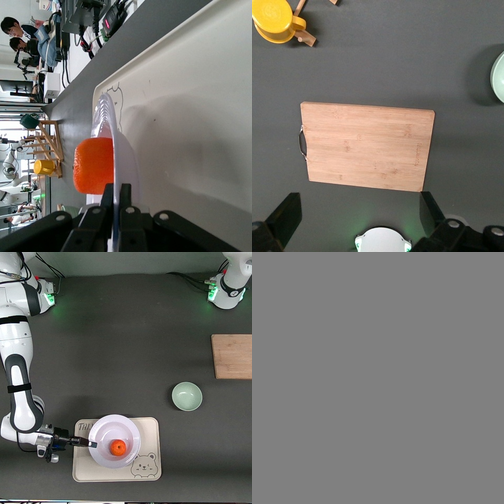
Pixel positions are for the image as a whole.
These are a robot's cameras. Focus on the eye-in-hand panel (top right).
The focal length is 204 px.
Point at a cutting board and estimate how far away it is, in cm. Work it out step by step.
Position in the image: (367, 146)
Edge pixels: (306, 142), (429, 151)
Size in pixels = √((429 − 306)² + (151 − 142)²) = 123 px
Actual size ≈ 32.7 cm
Depth = focal length × actual size / size in pixels = 204 × 32.7 / 123 = 54.2 cm
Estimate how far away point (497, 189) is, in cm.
55.6
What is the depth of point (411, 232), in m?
0.648
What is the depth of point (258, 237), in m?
0.096
